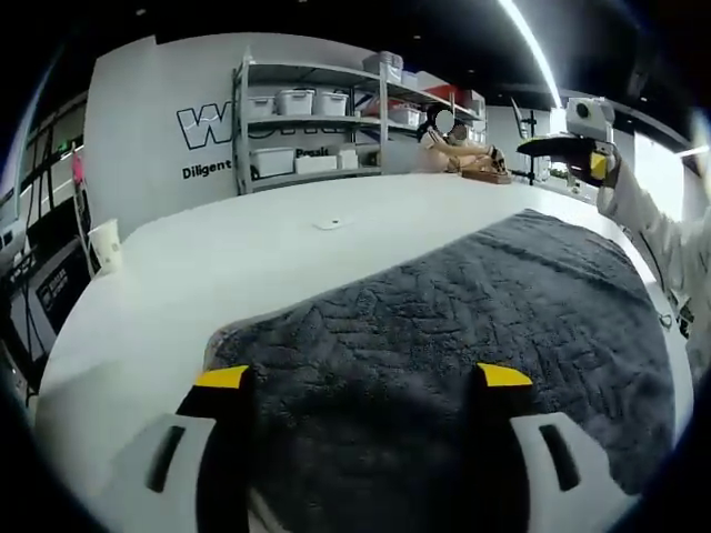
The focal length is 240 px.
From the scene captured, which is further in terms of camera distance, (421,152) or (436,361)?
(421,152)

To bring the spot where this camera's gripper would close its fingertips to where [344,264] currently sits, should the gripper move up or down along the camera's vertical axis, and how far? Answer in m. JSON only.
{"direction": "up", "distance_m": 0.052}

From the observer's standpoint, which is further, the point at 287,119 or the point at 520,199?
the point at 287,119

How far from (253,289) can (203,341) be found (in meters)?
0.073

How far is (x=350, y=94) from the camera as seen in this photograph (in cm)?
250.4

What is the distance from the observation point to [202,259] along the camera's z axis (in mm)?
265

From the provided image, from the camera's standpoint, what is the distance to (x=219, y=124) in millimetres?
1751

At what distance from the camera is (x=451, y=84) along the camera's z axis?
3652 millimetres

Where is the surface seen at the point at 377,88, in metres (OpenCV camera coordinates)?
(0.219, -2.359, 2.452)

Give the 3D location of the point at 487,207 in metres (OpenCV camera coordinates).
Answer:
(0.315, -0.148, 0.512)

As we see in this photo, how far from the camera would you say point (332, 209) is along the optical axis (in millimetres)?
468

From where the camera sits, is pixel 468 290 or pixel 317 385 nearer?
pixel 317 385

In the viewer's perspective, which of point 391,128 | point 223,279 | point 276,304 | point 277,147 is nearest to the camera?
point 276,304

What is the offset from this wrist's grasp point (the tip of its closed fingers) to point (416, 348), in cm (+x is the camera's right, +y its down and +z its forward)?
(3.6, -0.2, 0.7)

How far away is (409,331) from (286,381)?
0.082m

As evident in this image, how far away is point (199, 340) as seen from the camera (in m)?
0.136

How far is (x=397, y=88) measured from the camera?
2330 millimetres

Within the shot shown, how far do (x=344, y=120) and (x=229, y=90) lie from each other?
1.322 meters

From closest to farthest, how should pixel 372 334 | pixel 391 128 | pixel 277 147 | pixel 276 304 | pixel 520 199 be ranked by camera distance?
pixel 372 334 < pixel 276 304 < pixel 520 199 < pixel 277 147 < pixel 391 128

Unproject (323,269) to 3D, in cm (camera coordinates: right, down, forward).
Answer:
(-3.7, 0.3, 23.3)

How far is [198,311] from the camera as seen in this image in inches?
6.53

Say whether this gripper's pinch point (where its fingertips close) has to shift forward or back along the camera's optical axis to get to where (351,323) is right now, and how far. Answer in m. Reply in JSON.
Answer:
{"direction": "forward", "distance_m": 0.029}

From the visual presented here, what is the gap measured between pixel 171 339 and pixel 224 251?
0.178m

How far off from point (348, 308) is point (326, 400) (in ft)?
0.257

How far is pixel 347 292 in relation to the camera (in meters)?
0.187

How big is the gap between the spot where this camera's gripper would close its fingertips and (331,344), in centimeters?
1.9

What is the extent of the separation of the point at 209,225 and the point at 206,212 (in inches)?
7.94
